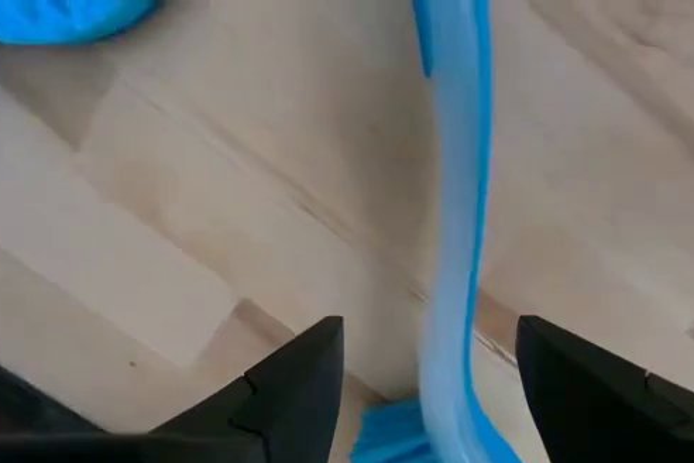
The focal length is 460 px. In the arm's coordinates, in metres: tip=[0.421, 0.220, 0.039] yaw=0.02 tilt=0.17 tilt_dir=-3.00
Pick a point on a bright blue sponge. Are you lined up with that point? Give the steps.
Bright blue sponge: at (10, 21)
Going straight down, the gripper lands at: (447, 273)
Gap right in the picture ≈ -0.114 m
Gap up in the picture ≈ 0.069 m
Picture right, in the arm's axes = (cos(yaw), sin(yaw)) = (cos(0.02), sin(0.02)) = (1.000, 0.020)
Picture up, in the arm's axes = (-sin(yaw), cos(yaw)) = (-0.020, 1.000)
Move = gap right × picture right + gap up × picture up = -0.114 × (1.000, 0.020) + 0.069 × (-0.020, 1.000) = (-0.115, 0.067) m
Goal = tip + move = (0.421, 0.220) + (-0.115, 0.067) = (0.306, 0.287) m
Distance to move = √((-0.115)² + 0.067²) = 0.133 m
Lined up (within 0.02 m)? 0.133 ≥ 0.02, so no
